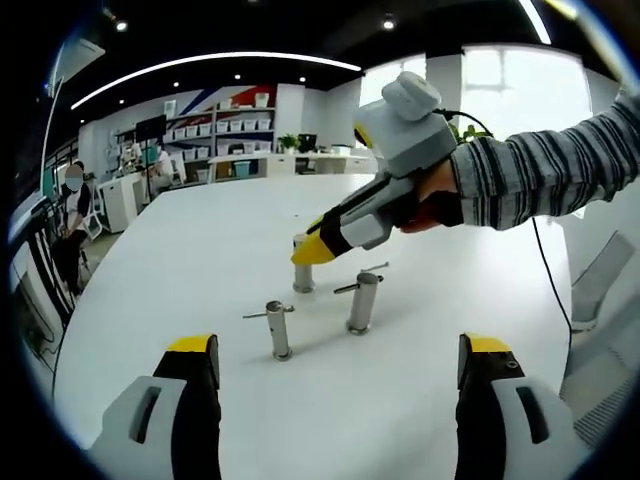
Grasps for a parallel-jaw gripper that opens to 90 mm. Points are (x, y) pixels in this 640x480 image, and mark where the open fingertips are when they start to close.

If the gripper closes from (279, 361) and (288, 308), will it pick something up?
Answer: Yes

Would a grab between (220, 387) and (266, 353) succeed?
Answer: No

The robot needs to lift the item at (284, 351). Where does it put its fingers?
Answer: [[255, 345], [295, 316]]

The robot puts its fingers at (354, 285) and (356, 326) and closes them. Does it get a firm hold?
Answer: Yes

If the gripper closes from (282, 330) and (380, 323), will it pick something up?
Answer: No

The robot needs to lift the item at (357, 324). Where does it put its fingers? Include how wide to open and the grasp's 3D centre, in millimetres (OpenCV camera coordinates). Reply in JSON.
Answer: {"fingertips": [[309, 306], [393, 303]], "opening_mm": 80, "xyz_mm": [19, 57, 191]}

